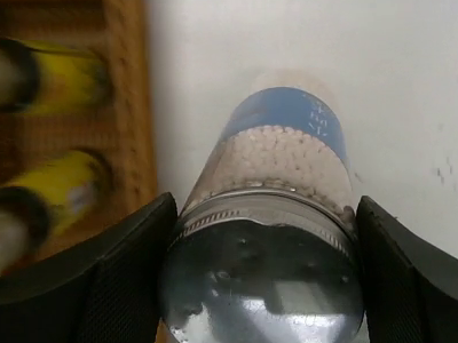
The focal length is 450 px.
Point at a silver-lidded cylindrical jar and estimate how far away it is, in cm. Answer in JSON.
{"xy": [260, 292], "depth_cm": 11.2}
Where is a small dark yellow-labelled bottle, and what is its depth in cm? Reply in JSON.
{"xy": [45, 200], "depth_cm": 23.2}
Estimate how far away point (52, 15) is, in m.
0.308
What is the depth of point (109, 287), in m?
0.093
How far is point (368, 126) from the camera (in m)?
0.356
